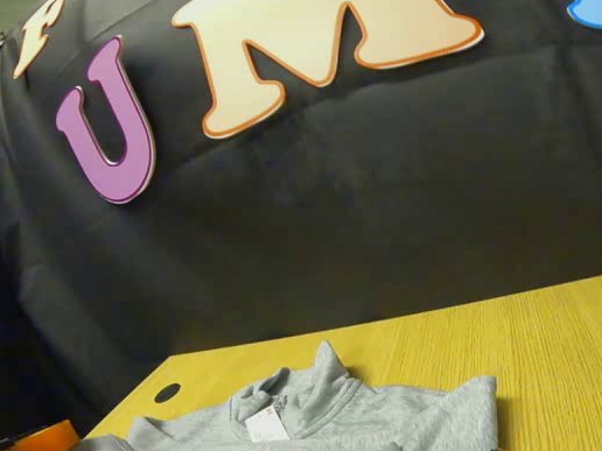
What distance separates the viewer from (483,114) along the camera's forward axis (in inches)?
14.97

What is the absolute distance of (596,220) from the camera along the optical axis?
0.353 meters

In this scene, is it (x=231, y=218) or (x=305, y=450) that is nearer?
(x=305, y=450)

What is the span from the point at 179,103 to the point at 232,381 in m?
0.475

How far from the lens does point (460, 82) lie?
14.97 inches

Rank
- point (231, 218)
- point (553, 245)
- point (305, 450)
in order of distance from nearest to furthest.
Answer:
point (305, 450), point (553, 245), point (231, 218)

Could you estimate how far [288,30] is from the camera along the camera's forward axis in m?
0.434

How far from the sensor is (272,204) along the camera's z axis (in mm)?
513

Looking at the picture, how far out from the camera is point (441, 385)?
308 mm

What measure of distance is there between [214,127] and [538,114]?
0.414 m

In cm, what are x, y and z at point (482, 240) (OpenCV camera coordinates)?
(22.1, 1.5, 42.1)

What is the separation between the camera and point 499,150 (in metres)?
0.384

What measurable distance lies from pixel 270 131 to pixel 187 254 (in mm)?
264

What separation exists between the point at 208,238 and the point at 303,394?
316 millimetres

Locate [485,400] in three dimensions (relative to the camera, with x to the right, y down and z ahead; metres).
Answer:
(0.131, 0.142, 0.217)

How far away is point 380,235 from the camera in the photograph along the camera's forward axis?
470 mm

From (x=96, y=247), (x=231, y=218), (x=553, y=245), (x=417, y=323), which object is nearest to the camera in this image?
(x=553, y=245)

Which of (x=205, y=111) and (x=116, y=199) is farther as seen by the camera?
(x=116, y=199)

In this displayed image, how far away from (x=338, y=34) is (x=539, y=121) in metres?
0.270

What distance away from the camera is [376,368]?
39.0 centimetres

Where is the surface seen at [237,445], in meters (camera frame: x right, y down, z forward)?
(-0.080, 0.247, 0.320)

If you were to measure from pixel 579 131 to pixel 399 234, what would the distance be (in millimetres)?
273
